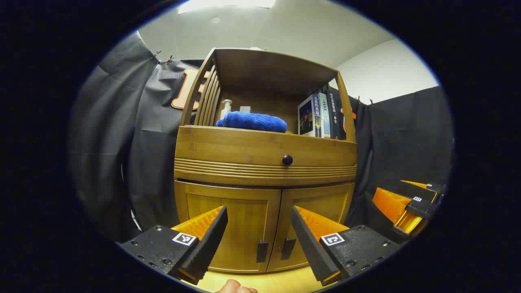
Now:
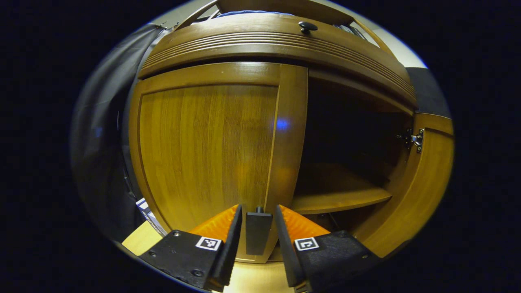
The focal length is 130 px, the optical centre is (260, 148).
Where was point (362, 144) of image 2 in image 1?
hidden
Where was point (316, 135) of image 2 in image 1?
hidden
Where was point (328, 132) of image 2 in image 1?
hidden
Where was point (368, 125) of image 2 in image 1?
hidden
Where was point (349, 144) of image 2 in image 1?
hidden
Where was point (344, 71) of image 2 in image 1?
[301, 187]
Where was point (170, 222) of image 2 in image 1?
hidden
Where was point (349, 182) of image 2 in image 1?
hidden
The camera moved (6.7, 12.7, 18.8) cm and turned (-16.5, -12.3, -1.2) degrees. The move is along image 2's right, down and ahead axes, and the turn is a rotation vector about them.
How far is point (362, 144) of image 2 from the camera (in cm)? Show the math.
Match in image 1: hidden, so can't triangulate
Depth ≈ 35.2 cm
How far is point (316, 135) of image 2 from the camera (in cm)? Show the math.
Match in image 1: hidden, so can't triangulate
Depth ≈ 42.1 cm
